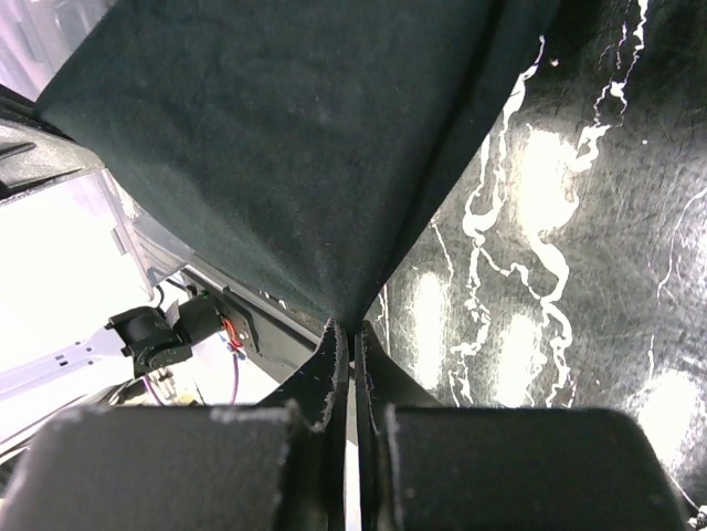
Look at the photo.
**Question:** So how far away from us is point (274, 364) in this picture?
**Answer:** 23.4 in.

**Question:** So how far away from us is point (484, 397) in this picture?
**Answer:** 12.5 in.

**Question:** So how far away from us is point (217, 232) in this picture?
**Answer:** 7.6 in.

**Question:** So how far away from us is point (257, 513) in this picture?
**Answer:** 1.2 in.

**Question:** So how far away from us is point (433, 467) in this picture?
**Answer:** 1.2 in.

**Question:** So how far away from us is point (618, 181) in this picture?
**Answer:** 7.5 in.

